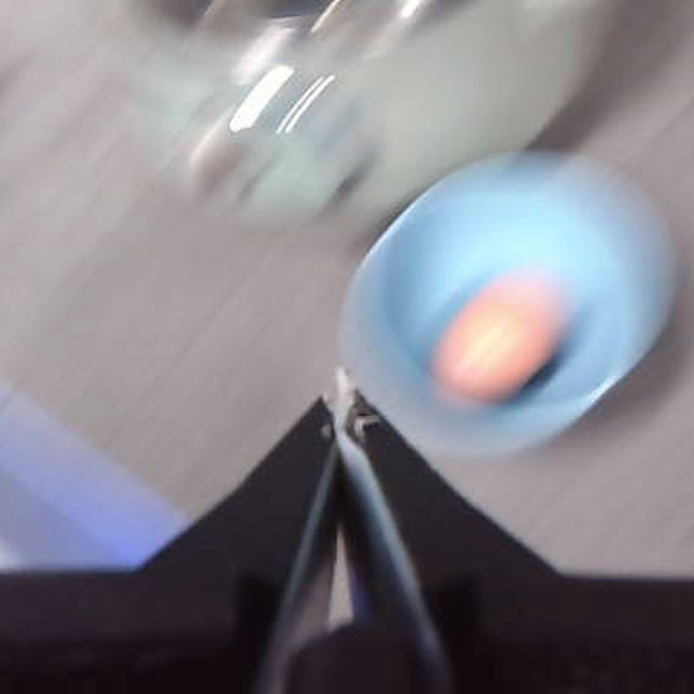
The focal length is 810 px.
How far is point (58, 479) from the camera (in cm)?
40.1
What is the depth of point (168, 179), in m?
0.491
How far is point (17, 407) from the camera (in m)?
0.429
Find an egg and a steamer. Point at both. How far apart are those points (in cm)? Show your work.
Egg: at (501, 335), depth ≈ 34.9 cm
Steamer: at (347, 62), depth ≈ 32.5 cm
Gap in the image plane ≈ 13.0 cm
Depth gap = 34.9 - 32.5 = 2.4 cm
Distance = √(gap in the image plane² + depth gap²) = √(13.0² + 2.4²) = 13.2 cm
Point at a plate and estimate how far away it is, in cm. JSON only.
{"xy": [402, 288], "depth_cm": 37.8}
